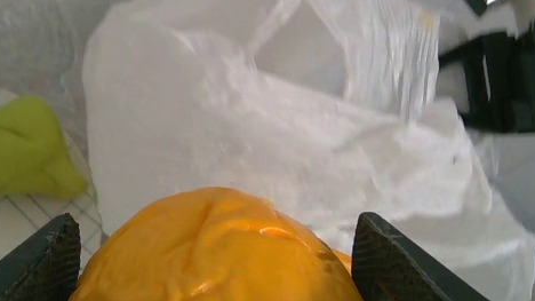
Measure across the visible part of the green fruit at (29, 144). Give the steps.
Real size: about 7.0 cm
Opposite edges: (26, 194), (33, 96)
Size in the image = sqrt((33 - 26)^2 + (194 - 96)^2) = 98 px
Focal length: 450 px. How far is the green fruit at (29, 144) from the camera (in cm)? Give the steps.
Depth = focal length * real size / size in the image = 450 * 7.0 / 98 = 32.1 cm
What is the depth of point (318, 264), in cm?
7.6
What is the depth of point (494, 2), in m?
0.299
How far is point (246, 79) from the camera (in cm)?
17.3
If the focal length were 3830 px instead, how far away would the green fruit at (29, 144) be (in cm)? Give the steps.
Depth = focal length * real size / size in the image = 3830 * 7.0 / 98 = 273.6 cm
